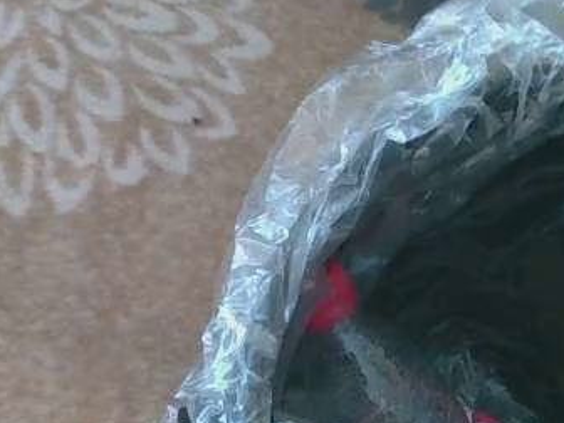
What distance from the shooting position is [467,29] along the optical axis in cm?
18.8

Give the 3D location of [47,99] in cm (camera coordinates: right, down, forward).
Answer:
(-19.4, -9.3, 53.6)

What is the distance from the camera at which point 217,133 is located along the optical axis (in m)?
0.579

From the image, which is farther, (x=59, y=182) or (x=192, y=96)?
(x=192, y=96)

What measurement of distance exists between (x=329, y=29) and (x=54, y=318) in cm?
38.8

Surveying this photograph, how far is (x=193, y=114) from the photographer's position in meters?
0.578

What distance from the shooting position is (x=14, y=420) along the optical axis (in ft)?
1.402

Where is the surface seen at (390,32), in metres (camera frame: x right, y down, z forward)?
(0.104, -0.175, 0.692)

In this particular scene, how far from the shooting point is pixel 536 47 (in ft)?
0.615

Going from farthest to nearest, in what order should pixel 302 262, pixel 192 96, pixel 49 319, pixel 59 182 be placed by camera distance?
pixel 192 96
pixel 59 182
pixel 49 319
pixel 302 262

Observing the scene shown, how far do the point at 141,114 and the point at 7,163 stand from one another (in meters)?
0.121

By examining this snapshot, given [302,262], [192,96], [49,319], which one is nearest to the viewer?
[302,262]

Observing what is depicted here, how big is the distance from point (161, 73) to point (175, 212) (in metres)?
0.133

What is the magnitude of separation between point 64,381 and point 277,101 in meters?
0.313

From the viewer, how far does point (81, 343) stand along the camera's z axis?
465 mm

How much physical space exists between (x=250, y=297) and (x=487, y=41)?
9.1 cm

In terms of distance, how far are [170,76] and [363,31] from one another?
0.685 ft

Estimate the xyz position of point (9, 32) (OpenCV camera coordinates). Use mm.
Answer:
(-232, -153, 549)

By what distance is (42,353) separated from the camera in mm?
452

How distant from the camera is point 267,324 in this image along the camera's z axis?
0.541 feet

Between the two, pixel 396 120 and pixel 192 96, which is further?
pixel 192 96

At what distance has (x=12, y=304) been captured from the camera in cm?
45.8
